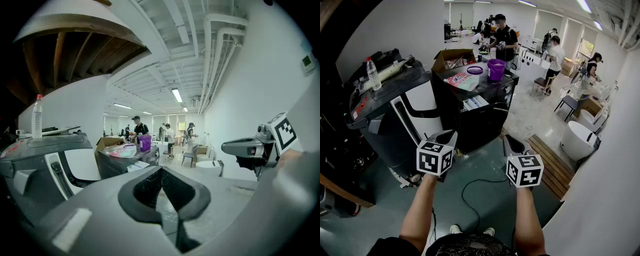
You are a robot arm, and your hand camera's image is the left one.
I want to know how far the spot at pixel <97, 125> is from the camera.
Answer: 137.8 cm
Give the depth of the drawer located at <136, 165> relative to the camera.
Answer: 58.4 cm
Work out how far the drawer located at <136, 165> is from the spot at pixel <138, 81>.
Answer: 236.1 cm
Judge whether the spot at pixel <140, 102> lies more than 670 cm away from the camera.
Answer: no
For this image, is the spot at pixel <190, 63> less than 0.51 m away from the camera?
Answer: no
